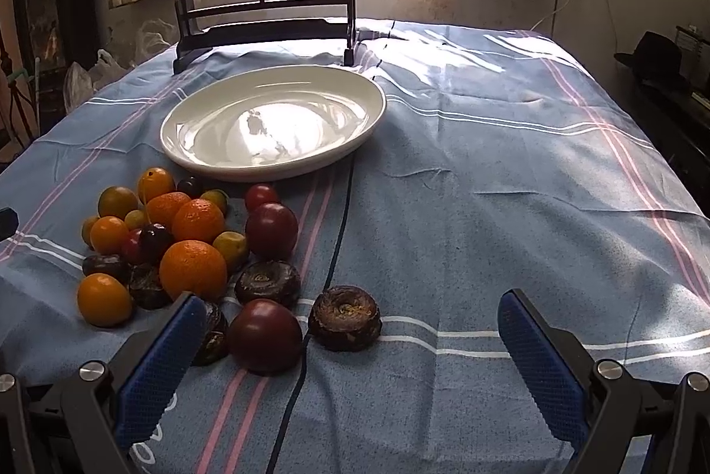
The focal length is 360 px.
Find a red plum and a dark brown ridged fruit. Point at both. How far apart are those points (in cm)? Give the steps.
Red plum: pixel (265, 335), depth ≈ 8.2 cm
Dark brown ridged fruit: pixel (345, 316), depth ≈ 9.1 cm
Gap across the image ≈ 2.0 cm
Depth gap = 9.1 - 8.2 = 0.9 cm
Straight-line distance = √(gap across the image² + depth gap²) = √(2.0² + 0.9²) = 2.2 cm
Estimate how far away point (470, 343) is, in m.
0.09
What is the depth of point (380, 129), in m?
0.18
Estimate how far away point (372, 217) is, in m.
0.13
